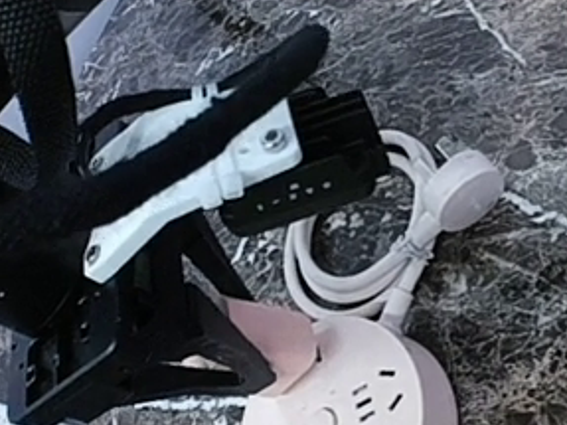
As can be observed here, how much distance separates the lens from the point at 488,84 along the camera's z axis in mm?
338

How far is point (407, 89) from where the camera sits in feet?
1.243

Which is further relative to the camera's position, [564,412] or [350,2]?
[350,2]

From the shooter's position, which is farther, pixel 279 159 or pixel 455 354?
pixel 455 354

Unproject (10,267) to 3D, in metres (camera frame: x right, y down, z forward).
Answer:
(-0.081, 0.017, 0.190)

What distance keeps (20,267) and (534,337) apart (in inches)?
7.75

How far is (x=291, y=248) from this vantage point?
1.225ft

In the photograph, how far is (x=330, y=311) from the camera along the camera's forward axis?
0.330 m

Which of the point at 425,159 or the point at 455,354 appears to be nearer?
the point at 455,354

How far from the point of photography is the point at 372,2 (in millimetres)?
441

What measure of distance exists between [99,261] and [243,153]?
2.12 inches

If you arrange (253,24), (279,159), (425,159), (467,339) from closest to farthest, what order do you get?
(279,159), (467,339), (425,159), (253,24)

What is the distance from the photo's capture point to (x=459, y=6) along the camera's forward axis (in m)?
0.380

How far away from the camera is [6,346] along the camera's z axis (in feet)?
1.975

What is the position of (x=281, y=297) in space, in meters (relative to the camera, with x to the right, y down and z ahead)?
(-0.001, 0.047, 0.375)

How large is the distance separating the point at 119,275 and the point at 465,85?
226 millimetres

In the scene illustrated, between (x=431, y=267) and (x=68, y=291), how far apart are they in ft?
0.575

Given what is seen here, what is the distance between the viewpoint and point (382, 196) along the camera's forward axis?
0.356 metres

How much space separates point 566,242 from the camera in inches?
10.63

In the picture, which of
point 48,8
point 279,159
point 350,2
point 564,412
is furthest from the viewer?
point 350,2

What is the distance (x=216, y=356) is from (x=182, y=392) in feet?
0.098

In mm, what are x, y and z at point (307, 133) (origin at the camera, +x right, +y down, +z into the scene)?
(7, -23, 195)

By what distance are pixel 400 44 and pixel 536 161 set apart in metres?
0.138
